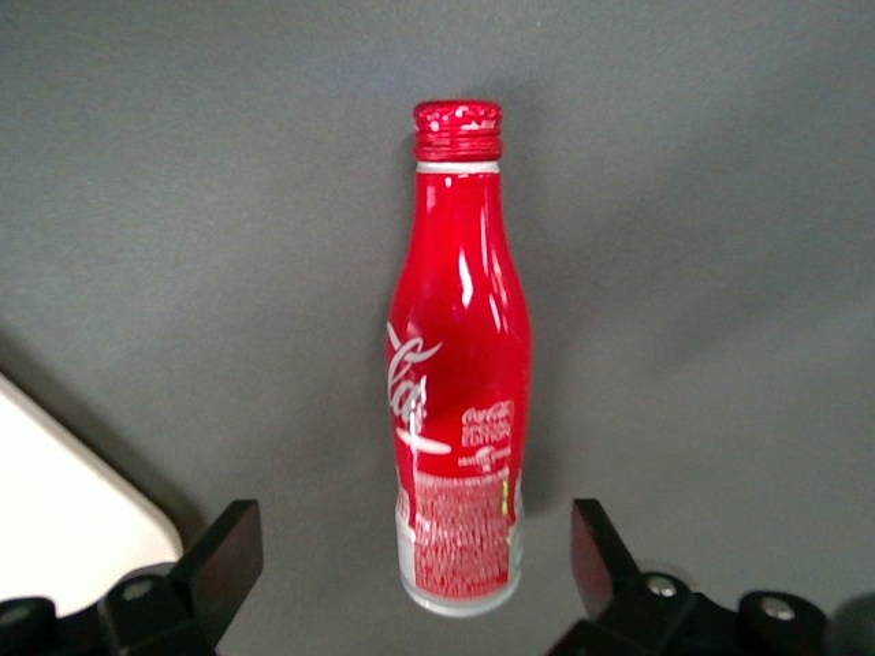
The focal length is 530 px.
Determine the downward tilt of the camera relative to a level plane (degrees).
71
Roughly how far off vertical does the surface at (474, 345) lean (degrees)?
74
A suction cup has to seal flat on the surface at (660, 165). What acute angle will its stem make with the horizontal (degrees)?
90
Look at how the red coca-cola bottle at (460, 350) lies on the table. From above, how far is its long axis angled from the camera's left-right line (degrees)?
88
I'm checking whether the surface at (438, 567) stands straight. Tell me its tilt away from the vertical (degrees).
67
